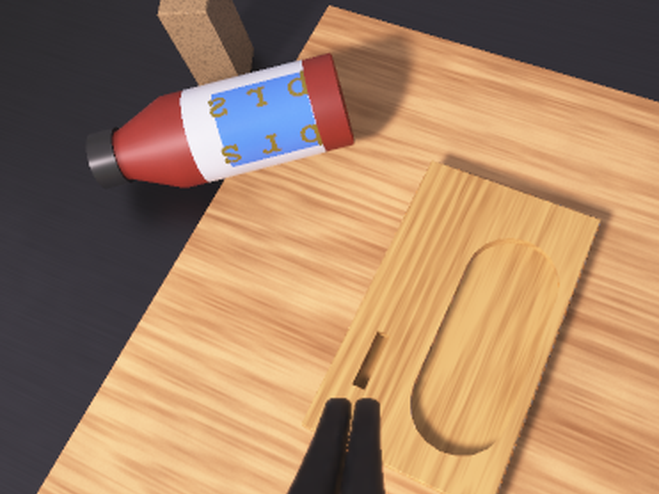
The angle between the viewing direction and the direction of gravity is 25 degrees.
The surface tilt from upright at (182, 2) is 89 degrees.
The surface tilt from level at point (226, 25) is 90 degrees.
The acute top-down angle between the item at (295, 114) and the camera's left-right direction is 11 degrees.
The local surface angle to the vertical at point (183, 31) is 0 degrees.
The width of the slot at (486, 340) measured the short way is 4.5 cm.
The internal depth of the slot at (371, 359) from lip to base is 0.7 cm.
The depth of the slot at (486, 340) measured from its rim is 0.7 cm.
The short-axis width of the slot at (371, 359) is 0.6 cm.
